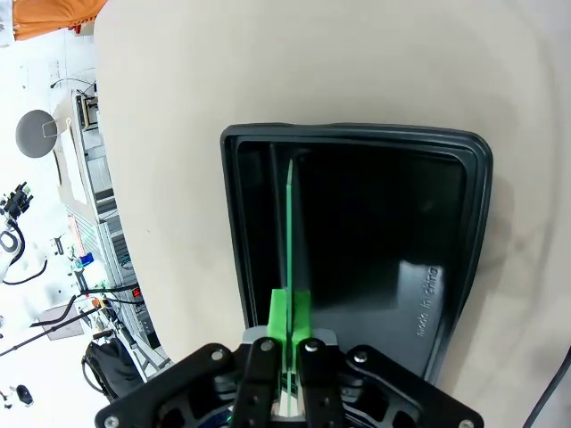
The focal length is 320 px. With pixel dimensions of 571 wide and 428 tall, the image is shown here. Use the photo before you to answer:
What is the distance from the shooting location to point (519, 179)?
106 mm

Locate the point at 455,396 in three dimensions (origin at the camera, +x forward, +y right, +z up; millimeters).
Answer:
(156, 105, -107)

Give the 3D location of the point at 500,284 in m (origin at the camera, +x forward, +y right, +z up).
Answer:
(0.124, 0.101, -0.029)

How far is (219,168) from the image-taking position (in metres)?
0.239

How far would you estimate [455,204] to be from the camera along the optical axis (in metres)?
0.127

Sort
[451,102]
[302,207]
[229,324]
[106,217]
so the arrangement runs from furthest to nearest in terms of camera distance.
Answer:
[106,217], [229,324], [302,207], [451,102]

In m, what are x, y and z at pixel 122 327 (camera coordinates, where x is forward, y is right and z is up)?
(1.479, -0.858, -0.553)

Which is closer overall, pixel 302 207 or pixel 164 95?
pixel 302 207

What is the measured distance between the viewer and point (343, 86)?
0.149 m

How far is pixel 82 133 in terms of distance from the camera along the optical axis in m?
1.053

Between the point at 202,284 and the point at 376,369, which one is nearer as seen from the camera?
the point at 376,369

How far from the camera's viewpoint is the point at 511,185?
11.0cm

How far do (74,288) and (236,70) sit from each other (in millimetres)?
1467

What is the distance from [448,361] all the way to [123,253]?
1.480m

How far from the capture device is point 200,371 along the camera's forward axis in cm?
9.0

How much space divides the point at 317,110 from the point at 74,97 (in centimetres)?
124.8

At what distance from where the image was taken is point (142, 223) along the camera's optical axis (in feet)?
1.287

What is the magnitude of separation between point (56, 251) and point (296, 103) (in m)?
2.328

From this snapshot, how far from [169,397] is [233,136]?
136 millimetres

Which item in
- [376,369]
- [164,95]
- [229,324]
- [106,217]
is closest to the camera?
[376,369]

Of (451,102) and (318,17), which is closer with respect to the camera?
(451,102)

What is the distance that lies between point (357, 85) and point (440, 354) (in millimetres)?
134

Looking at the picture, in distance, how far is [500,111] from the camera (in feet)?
0.339
